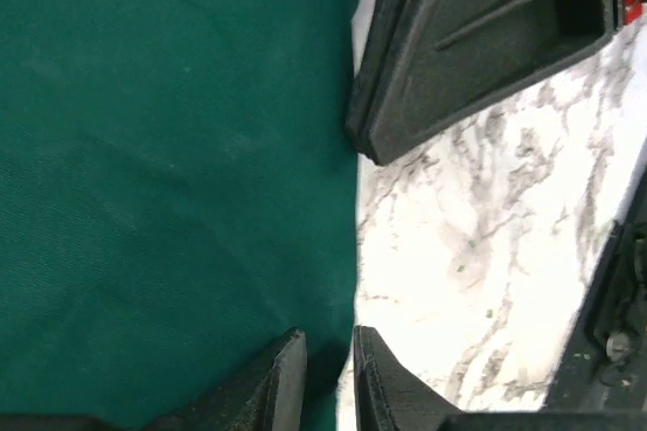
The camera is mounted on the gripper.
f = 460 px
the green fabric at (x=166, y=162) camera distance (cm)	14
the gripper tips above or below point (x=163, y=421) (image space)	above
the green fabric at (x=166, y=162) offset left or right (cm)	left 5
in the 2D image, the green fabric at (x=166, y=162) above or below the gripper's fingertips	above
